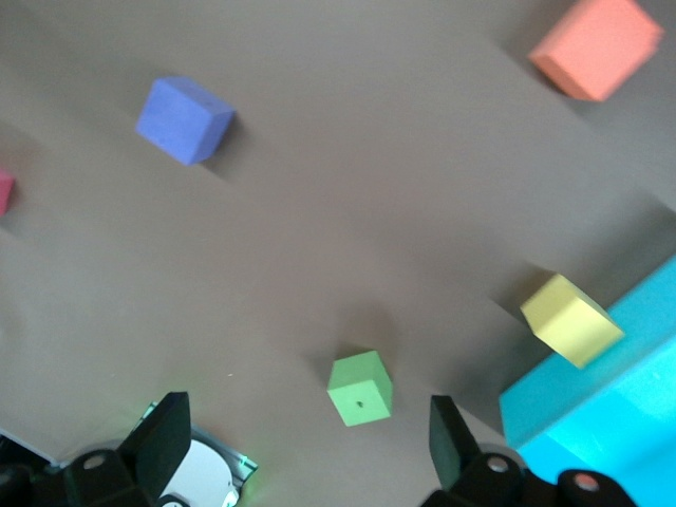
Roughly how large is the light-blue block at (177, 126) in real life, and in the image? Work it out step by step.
Real span ≈ 7.8 cm
Opposite edges: (162, 149), (203, 88)
Span in the image = √((203 − 162)² + (149 − 88)²) = 73 px
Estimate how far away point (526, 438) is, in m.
0.44
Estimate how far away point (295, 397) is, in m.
0.58
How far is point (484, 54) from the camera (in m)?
0.39
